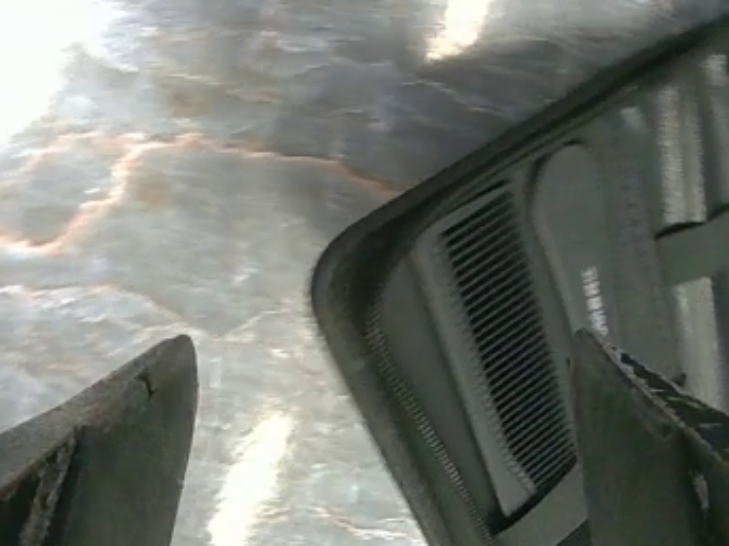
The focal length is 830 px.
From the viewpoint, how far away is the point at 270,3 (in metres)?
0.185

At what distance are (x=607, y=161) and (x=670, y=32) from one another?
0.116ft

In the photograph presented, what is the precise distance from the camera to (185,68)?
0.625 feet

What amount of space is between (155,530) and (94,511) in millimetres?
27

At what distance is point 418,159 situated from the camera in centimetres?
20.9

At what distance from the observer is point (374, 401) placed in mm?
188

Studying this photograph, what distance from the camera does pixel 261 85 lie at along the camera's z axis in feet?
0.639

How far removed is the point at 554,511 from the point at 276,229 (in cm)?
11.1

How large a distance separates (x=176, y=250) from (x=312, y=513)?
0.340ft

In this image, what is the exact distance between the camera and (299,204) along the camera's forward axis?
21.2 centimetres

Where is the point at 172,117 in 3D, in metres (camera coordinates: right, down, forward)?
(-0.045, -0.037, 0.196)

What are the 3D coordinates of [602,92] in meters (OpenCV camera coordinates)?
(0.058, -0.044, 0.200)

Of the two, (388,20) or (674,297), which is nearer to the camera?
(388,20)

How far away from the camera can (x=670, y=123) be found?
0.684 feet

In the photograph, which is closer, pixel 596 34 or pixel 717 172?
pixel 596 34

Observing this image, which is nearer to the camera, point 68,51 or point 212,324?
point 68,51

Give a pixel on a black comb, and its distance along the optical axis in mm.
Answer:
(505, 318), 202 mm

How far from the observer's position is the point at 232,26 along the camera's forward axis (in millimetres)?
187
